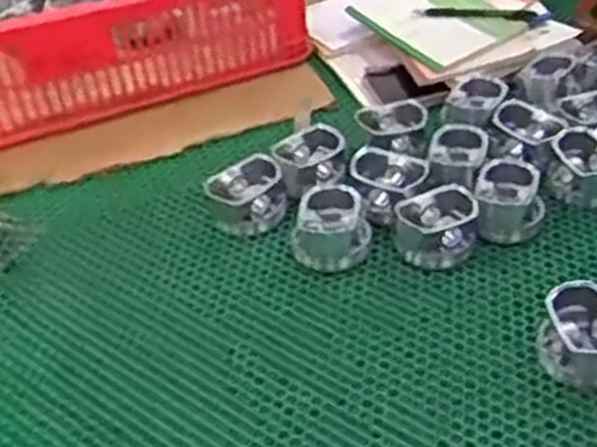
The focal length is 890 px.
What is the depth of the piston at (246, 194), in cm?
88.6
